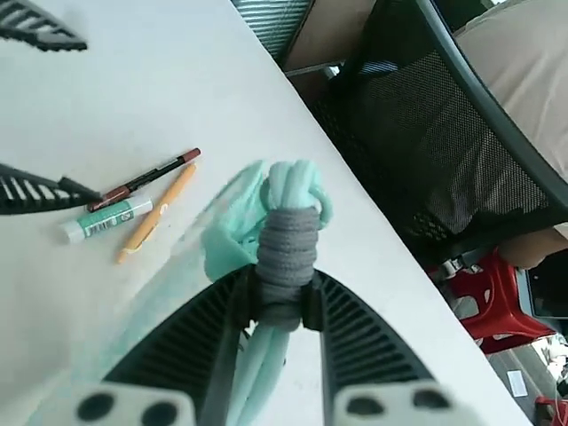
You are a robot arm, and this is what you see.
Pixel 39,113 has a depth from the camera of 39.4 cm.
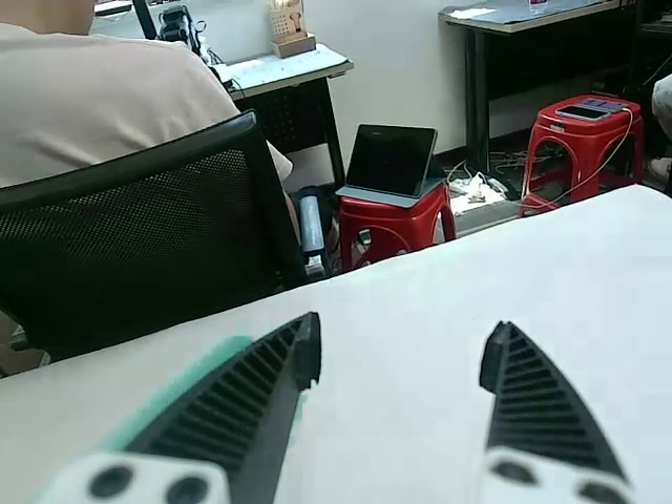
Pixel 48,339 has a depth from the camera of 66.7 cm.
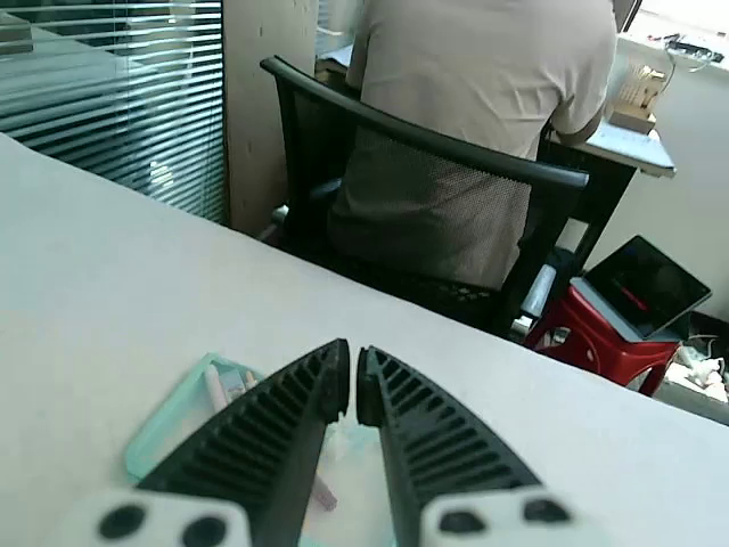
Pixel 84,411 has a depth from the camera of 41.5 cm.
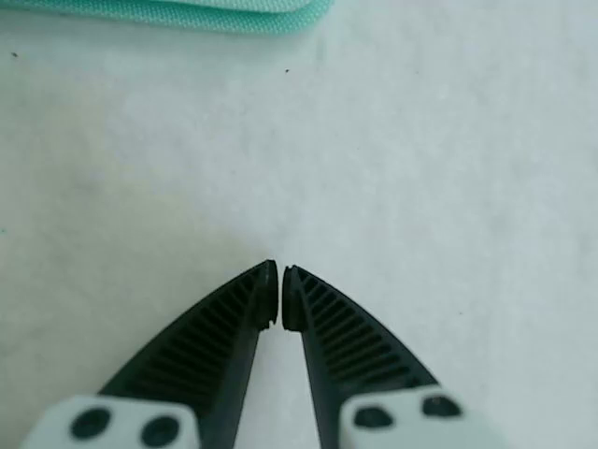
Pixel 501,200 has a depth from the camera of 20.1 cm.
